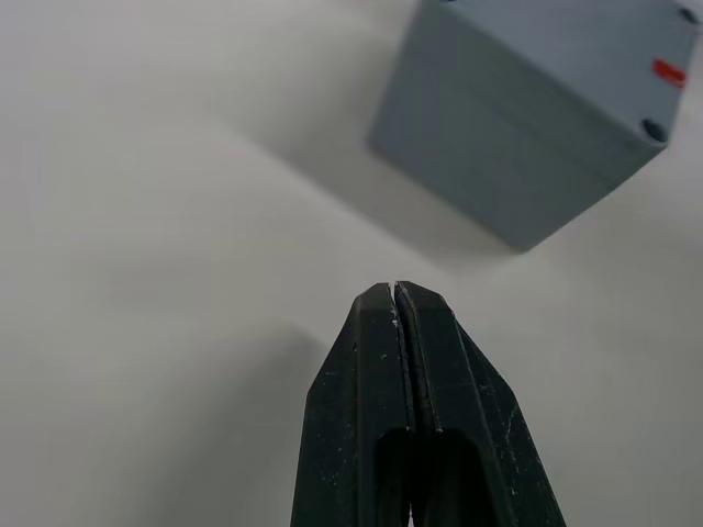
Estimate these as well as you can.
What distance is the surface at 313,453 from the camera at? Tell me briefly.
The depth is 2.2 in.
What's the distance to the surface at 389,267 from the camera position? Tell me briefly.
Its depth is about 5.1 in.
How far is it from the surface at 548,156 over to the surface at 409,504? Tell me briefly.
approx 3.9 in
